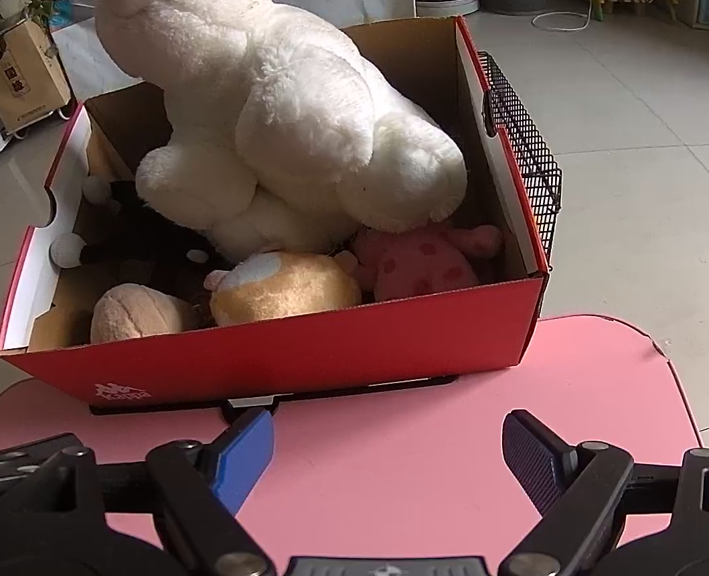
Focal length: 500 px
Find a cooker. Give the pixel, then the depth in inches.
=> Not in this picture
Locate the big white plush bear and estimate the distance from the camera (inches).
=> (289, 112), 8.7 inches
The surface at (187, 191) is how far from the camera? [inches]
=> Roughly 11.0 inches
Depth reading at the surface at (194, 262)? [inches]
=> Roughly 14.4 inches
Give a pixel on a tan round plush, and its distance along the optical axis in inches.
=> (135, 313), 11.5 inches
Which has the larger depth value, the red shoe box at (276, 357) or the surface at (464, 39)?
=> The surface at (464, 39)
I'm wondering how far the surface at (100, 408) is from the pink spotted plush at (416, 260). [inches]
=> Roughly 10.5 inches
